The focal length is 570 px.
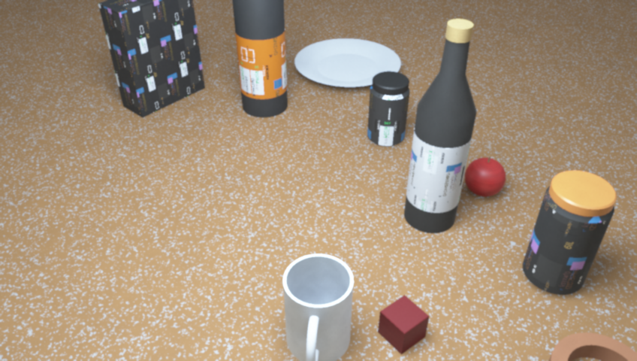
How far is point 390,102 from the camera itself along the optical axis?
934 millimetres

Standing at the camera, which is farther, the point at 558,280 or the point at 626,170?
the point at 626,170

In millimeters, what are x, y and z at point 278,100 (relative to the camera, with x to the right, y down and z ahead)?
(-75, -149, 1060)

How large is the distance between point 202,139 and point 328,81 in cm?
29.7

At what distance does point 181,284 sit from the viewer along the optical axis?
2.448 feet

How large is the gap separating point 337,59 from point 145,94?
1.409ft

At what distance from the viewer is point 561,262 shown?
0.694 meters

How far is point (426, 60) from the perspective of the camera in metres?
1.258

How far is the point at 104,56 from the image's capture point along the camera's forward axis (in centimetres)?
127.1

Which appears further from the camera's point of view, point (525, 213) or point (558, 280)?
point (525, 213)

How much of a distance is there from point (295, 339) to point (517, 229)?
385 mm

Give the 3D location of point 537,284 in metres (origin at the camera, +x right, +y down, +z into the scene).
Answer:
(0.283, 0.134, 0.733)

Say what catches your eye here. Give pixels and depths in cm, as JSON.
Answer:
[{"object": "mug", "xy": [326, 320], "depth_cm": 60.3}, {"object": "jar", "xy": [388, 108], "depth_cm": 94.1}, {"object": "cube", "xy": [403, 324], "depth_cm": 64.7}, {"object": "plate", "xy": [345, 62], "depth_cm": 124.3}]

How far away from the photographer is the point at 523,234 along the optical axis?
82.2cm

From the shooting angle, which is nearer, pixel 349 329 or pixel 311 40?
pixel 349 329

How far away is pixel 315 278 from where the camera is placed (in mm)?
669

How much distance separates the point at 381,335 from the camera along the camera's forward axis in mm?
682

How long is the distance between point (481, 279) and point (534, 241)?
0.280 ft
